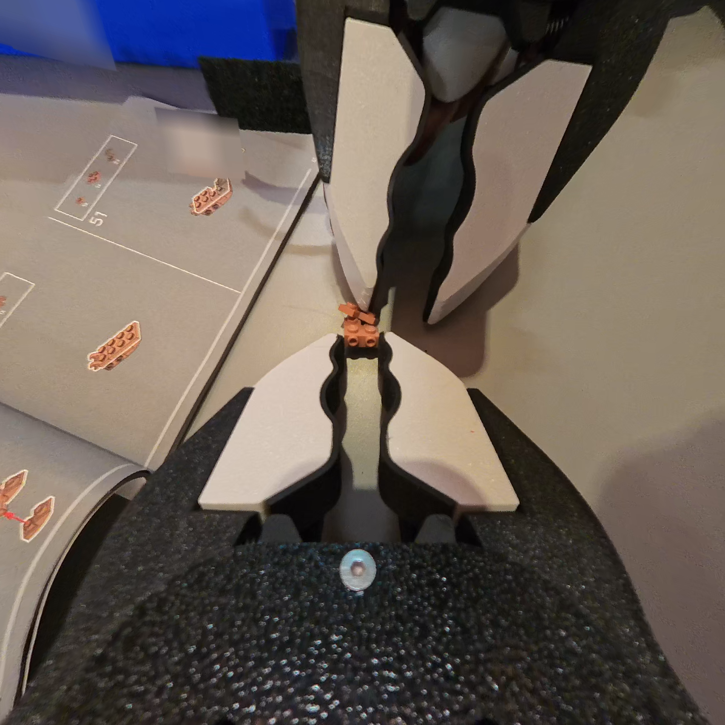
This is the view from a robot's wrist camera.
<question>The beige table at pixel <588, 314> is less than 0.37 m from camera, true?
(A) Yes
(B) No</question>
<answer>(A) Yes</answer>
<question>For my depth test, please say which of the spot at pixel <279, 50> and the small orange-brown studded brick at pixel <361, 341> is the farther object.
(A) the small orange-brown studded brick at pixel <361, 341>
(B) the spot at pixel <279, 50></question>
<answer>(B) the spot at pixel <279, 50></answer>
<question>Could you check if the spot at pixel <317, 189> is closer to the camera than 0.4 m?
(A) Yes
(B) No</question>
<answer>(A) Yes</answer>
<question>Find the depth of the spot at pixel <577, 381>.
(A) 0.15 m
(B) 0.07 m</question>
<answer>(A) 0.15 m</answer>
